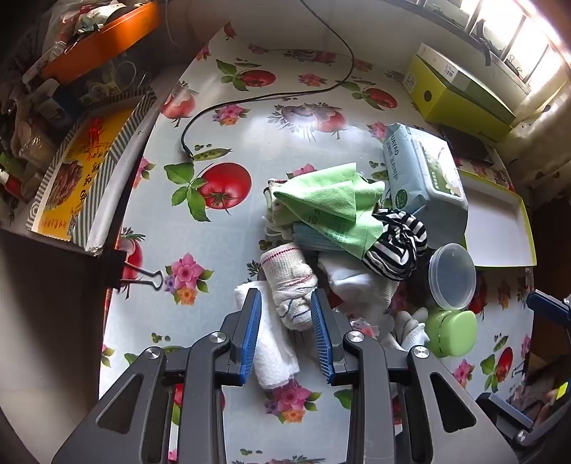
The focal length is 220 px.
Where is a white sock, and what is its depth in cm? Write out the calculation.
Location: (292, 279)
Edge pixels: (280, 246), (309, 328)
Apparent size = sqrt((309 - 280)^2 + (328 - 246)^2) = 87 px
Physical size: about 7.7 cm
Distance from the camera = focal length * physical size / apparent size = 220 * 7.7 / 87 = 19.5 cm
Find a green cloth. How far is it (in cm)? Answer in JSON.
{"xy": [332, 200], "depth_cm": 18.8}
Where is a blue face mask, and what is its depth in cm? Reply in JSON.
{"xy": [308, 239], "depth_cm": 21.3}
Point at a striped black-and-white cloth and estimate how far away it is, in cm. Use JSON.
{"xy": [391, 256], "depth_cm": 16.4}
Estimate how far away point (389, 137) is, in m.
0.258
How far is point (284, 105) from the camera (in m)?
0.309
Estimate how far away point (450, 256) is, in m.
0.179
